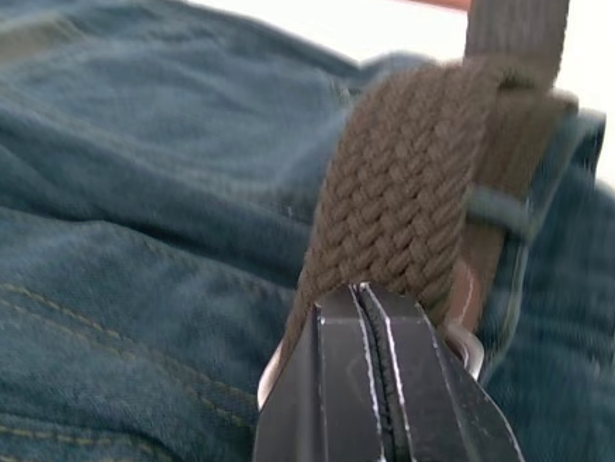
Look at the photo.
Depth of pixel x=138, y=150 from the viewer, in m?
Roughly 0.201 m.
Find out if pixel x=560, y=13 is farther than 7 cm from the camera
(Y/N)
Y
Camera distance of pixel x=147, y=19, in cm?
It's 34.2 cm away.
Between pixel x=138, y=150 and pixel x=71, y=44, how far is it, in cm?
My estimate is 12.7 cm.
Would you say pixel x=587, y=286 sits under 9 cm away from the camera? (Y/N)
N
